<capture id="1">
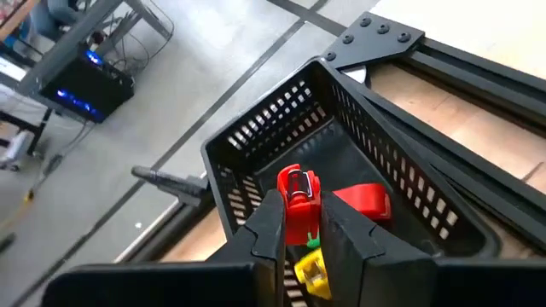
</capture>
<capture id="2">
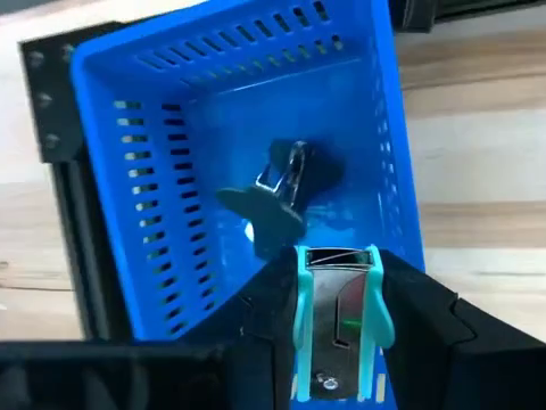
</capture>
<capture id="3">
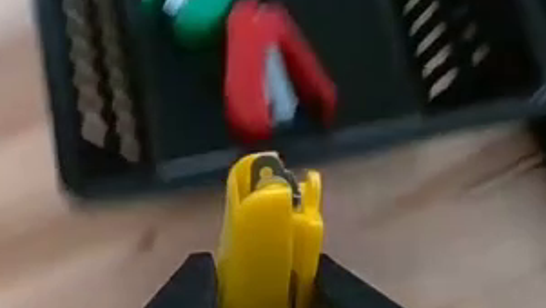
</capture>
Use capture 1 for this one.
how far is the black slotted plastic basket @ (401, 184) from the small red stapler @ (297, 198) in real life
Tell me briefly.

9 centimetres

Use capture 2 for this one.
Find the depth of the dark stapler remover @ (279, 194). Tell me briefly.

About 17 centimetres from the camera.

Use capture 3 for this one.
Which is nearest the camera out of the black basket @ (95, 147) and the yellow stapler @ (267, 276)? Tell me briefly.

The yellow stapler is the nearer one.

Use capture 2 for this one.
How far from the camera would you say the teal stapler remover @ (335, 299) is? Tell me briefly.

Looks like 9 centimetres.

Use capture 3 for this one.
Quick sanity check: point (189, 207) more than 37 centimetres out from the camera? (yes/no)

No.

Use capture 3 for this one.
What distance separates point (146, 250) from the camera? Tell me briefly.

I'd estimate 16 centimetres.

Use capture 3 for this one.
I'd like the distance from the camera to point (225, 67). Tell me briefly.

Looks like 18 centimetres.

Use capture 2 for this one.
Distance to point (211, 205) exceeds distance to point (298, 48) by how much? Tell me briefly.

Around 4 centimetres deeper.

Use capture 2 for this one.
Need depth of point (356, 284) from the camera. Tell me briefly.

It's roughly 9 centimetres from the lens.

